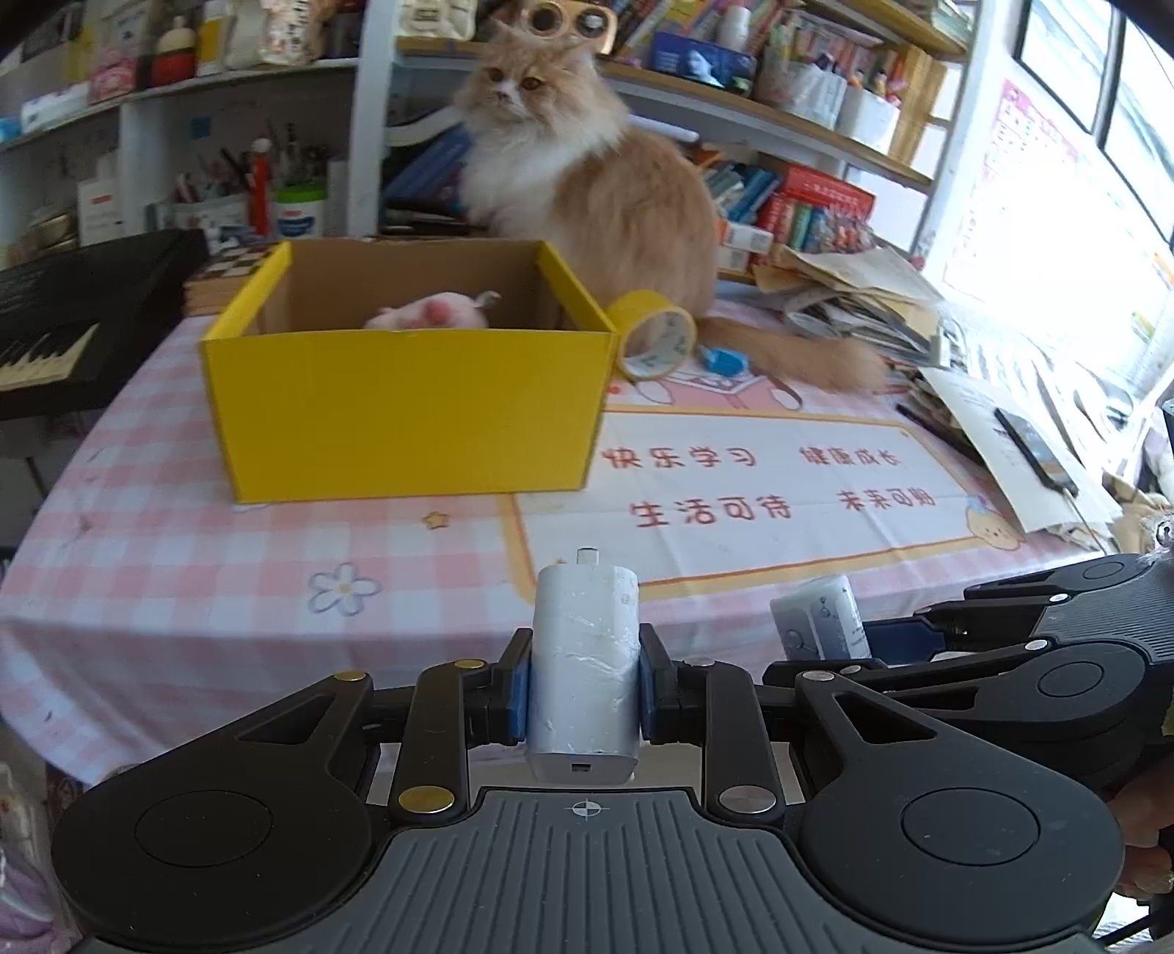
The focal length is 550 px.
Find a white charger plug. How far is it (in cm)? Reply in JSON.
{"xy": [584, 661], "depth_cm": 11.6}
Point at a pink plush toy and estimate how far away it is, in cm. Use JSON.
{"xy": [434, 312], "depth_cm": 38.8}
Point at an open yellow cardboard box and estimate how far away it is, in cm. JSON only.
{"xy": [412, 412], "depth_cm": 29.3}
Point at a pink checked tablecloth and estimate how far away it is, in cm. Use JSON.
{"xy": [221, 551], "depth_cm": 27.1}
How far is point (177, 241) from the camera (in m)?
0.526
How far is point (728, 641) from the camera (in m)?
0.325
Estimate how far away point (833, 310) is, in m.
0.708
